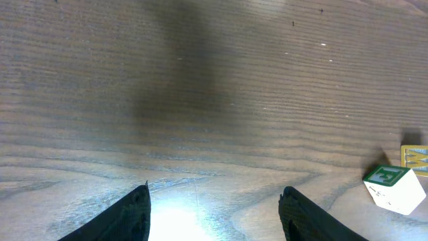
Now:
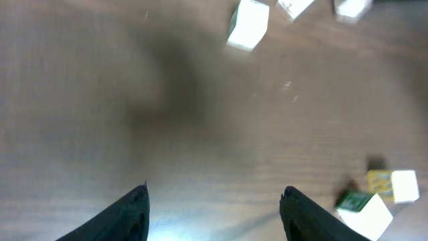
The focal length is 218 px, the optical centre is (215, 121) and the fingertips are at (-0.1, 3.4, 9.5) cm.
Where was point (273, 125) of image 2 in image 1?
[304, 88]
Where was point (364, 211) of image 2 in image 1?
[397, 186]
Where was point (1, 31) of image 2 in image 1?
out of view
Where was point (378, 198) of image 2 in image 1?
[413, 174]
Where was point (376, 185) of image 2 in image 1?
[410, 160]
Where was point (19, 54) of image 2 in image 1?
out of view
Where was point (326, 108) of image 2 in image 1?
[363, 73]
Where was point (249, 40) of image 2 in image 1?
out of view
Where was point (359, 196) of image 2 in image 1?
[391, 170]
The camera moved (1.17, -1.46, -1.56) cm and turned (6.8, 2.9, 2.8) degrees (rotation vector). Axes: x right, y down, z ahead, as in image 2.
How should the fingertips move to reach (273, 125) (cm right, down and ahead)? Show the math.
Match in image 1: (304, 88)
Lens distortion: small
With the camera's turn undone = (304, 88) rotated by (-6.8, -2.9, -2.8) degrees = (289, 111)
Disparity in x = 289 - 273 = 16 px
Pixels from centre = 289 - 215 = 74 px
Depth = (focal length * move right - pixels from centre * move ahead) / disparity = (218 * 1.17 - 74 * (-1.56)) / 16 = (255.06 - (-115.44)) / 16 = 370.5 / 16 = 23.2 cm
Right of the camera = (x - centre x) * depth / focal length = (273 - 215) * 23.2 / 218 = 6.2 cm
Down from the camera = (y - centre y) * depth / focal length = (125 - 121) * 23.2 / 218 = 0.4 cm
From the fingertips = (right, down, depth) - fingertips = (6.2, 0.4, 23.2) - (-0.1, 3.4, 9.5) = (6.3, -3.0, 13.7) cm
Would closing now pinch that exact spot? no
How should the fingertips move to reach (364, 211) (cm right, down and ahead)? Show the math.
Match in image 1: (397, 186)
Lens distortion: small
With the camera's turn undone = (397, 186) rotated by (-6.8, -2.9, -2.8) degrees = (389, 203)
Disparity in x = 389 - 364 = 25 px
Pixels from centre = 389 - 215 = 174 px
Depth = (focal length * move right - pixels from centre * move ahead) / disparity = (218 * 1.17 - 174 * (-1.56)) / 25 = (255.06 - (-271.44)) / 25 = 526.5 / 25 = 21.1 cm
Right of the camera ~ 14.7 cm
Down from the camera ~ 8.9 cm
From the fingertips = (right, down, depth) - fingertips = (14.7, 8.9, 21.1) - (-0.1, 3.4, 9.5) = (14.8, 5.5, 11.6) cm
Would closing now pinch that exact spot? no
